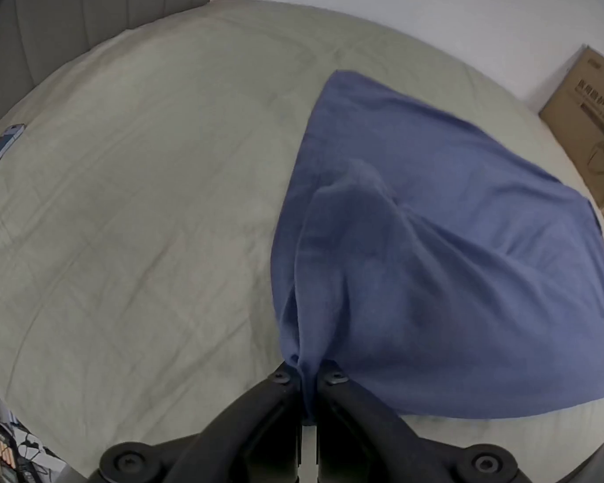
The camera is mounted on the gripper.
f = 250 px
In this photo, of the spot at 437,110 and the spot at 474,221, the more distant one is the spot at 437,110.
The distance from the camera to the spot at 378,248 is 0.15 m.
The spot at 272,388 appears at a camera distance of 0.08 m.
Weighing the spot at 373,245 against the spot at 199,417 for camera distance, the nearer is the spot at 199,417.
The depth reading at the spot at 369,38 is 0.46 m.
